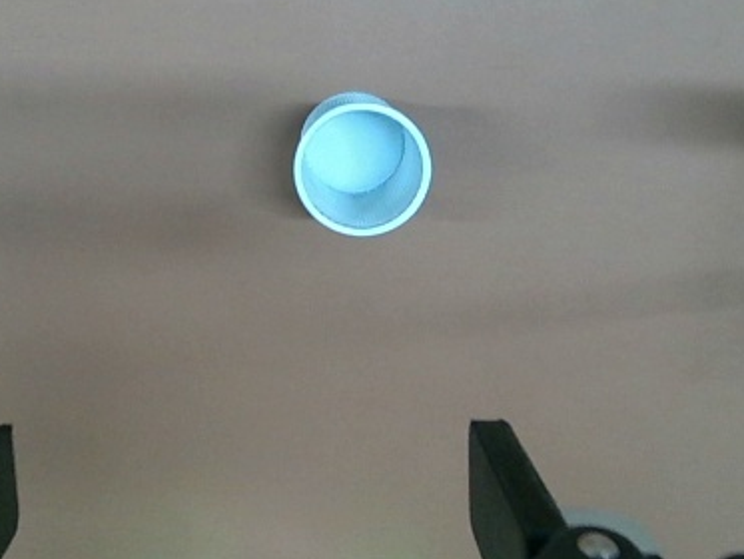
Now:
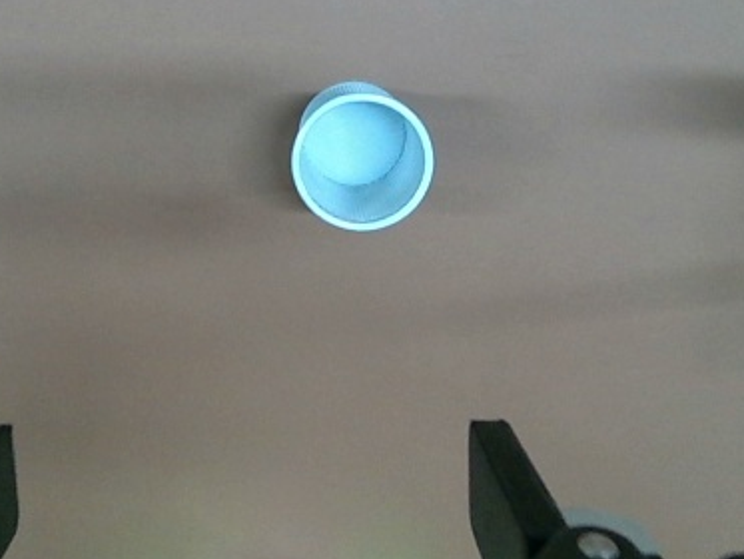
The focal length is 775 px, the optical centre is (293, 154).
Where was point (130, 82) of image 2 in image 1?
[136, 92]
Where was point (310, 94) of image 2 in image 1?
[311, 104]
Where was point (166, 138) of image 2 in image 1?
[171, 147]
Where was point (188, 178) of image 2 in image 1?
[192, 186]
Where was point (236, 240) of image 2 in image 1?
[238, 247]
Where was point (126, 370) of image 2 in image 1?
[130, 374]
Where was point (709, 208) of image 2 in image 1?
[699, 217]
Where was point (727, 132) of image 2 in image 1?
[716, 143]
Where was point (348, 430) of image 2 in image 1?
[347, 434]
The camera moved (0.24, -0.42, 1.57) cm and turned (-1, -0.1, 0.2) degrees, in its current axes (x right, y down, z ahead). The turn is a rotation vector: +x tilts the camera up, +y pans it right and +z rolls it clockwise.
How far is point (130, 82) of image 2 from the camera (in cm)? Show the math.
Match in image 1: (136, 92)
Lens distortion: small
Corrected for the turn = (136, 92) rotated by (1, 0.1, -0.2) degrees = (137, 79)
Parallax in x = 137 - 130 = 7 px, too small to triangulate
Depth by eye ≈ 58.1 cm
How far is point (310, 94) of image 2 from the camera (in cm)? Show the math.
Match in image 1: (311, 104)
Lens distortion: small
Corrected for the turn = (311, 104) rotated by (1, 0.1, -0.2) degrees = (312, 90)
Parallax in y = 90 - 94 = -4 px, too small to triangulate
Depth by eye ≈ 58.1 cm
